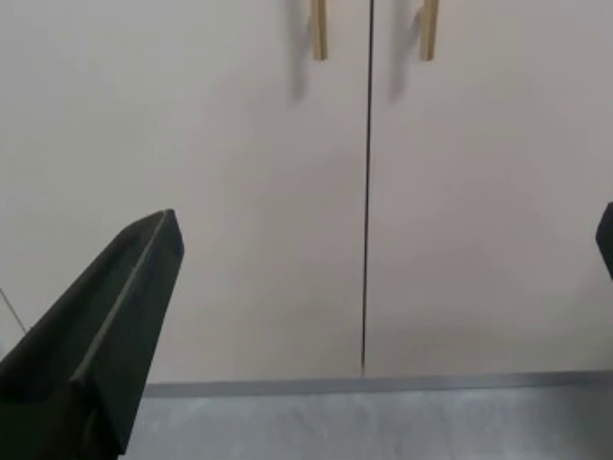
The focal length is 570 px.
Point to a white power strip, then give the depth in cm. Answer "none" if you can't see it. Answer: none
Which has more distance from the camera: the grey floor @ column 370, row 452 or the surface at column 435, row 242? Reply in plain English. Answer "none" if you can't see it. Answer: The more distant is the grey floor @ column 370, row 452.
Where in the image do you see any shut off-white cabinet doors, and how far from the camera (in cm)? Answer "none" if you can't see it. Answer: column 580, row 158, 51.7 cm
